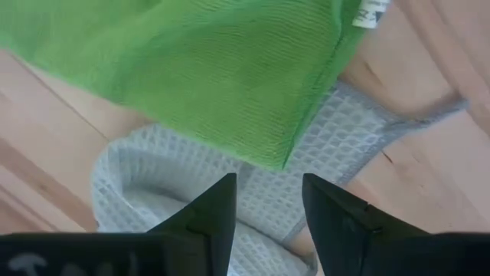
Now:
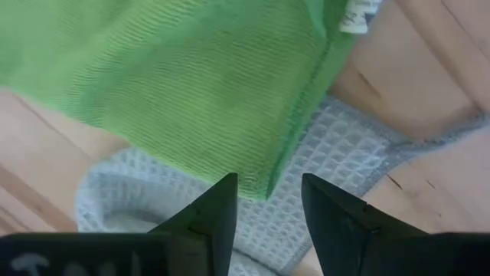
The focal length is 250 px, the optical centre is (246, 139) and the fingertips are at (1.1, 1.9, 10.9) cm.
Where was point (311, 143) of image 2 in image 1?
[320, 122]
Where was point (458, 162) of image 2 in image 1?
[440, 140]
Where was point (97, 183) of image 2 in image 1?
[117, 158]
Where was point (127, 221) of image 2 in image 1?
[144, 194]
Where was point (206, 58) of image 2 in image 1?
[233, 43]
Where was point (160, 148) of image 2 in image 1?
[183, 124]
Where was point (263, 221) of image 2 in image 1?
[270, 195]
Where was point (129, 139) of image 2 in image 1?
[154, 115]
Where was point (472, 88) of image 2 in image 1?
[454, 78]
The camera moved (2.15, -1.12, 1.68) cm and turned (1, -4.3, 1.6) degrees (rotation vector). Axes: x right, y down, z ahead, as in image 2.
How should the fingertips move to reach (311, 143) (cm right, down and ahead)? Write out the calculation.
Match in image 1: (320, 122)
Lens distortion: small
Corrected for the turn = (320, 122) rotated by (-1, 4.3, -1.6) degrees = (340, 124)
Disparity in x = 340 - 311 = 29 px
Pixels from centre = 340 - 246 = 94 px
Depth = (focal length × move right - pixels from centre × move ahead) / disparity = (250 × 2.15 - 94 × 1.68) / 29 = (537.5 - 157.92) / 29 = 379.58 / 29 = 13.1 cm
Right of the camera = (x - centre x) × depth / focal length = (311 - 246) × 13.1 / 250 = 3.4 cm
Down from the camera = (y - centre y) × depth / focal length = (143 - 139) × 13.1 / 250 = 0.2 cm
From the fingertips = (right, down, depth) - fingertips = (3.4, 0.2, 13.1) - (1.1, 1.9, 10.9) = (2.3, -1.7, 2.2) cm
Would closing now pinch that exact spot? no
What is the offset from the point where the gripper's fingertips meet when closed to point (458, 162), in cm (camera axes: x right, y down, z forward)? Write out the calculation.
Match in image 1: (440, 140)
Lens distortion: small
Corrected for the turn = (440, 140) rotated by (-1, 4.3, -1.6) degrees = (472, 139)
Disparity in y = 139 - 162 = -23 px
Pixels from centre = 139 - 139 = 0 px
Depth = (focal length × move down - pixels from centre × move ahead) / disparity = (250 × (-1.12) - 0 × 1.68) / (-23) = (-280 - 0) / (-23) = -280 / (-23) = 12.2 cm
Right of the camera ≈ 10.5 cm
Down from the camera ≈ 1.1 cm
From the fingertips = (right, down, depth) - fingertips = (10.5, 1.1, 12.2) - (1.1, 1.9, 10.9) = (9.4, -0.8, 1.3) cm
Would closing now pinch that exact spot? no
